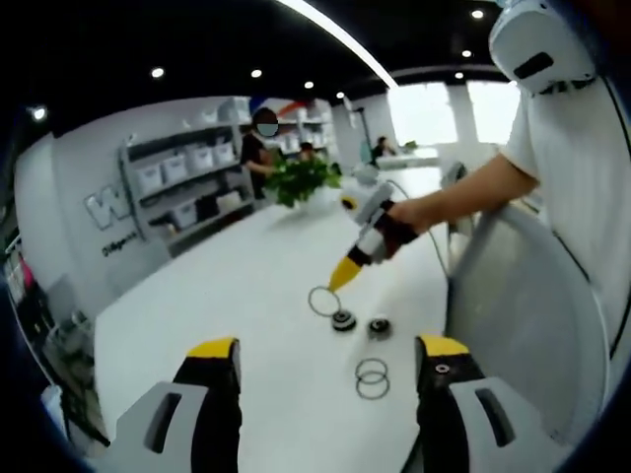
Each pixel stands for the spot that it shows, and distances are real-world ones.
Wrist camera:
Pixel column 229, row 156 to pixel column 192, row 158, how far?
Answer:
51 centimeters.
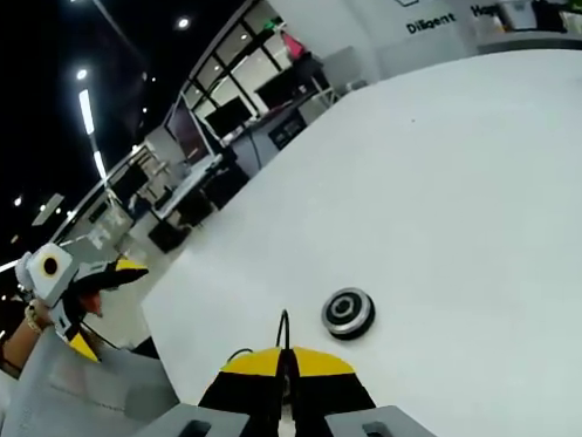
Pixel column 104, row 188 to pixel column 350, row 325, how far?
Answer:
594 centimeters.
